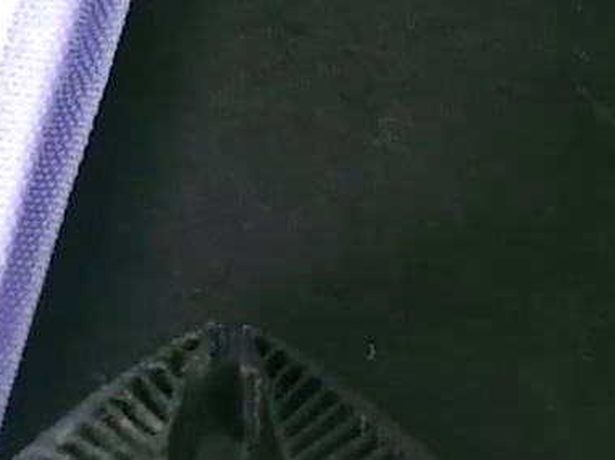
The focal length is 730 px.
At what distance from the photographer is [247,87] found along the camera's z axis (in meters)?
0.17

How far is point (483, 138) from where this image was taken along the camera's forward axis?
0.17 m

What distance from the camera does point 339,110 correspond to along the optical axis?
0.17 meters

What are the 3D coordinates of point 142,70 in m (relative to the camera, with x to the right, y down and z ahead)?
(-0.038, -0.037, 0.170)

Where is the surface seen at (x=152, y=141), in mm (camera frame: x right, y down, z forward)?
(-36, -21, 168)

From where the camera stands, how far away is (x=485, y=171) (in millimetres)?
173

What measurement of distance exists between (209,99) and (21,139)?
0.05 metres

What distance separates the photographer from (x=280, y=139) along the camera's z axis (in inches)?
6.70

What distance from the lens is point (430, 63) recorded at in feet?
0.57

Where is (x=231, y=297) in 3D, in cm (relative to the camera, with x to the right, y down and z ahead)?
(-1.7, 1.6, 16.6)

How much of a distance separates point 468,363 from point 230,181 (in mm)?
69

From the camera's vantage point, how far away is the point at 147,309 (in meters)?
0.17

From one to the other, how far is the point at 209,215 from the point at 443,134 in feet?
0.19

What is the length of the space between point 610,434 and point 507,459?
0.080ft

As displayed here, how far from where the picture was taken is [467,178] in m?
0.17

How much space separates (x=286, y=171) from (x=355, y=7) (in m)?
0.04

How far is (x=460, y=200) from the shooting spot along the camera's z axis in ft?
0.56
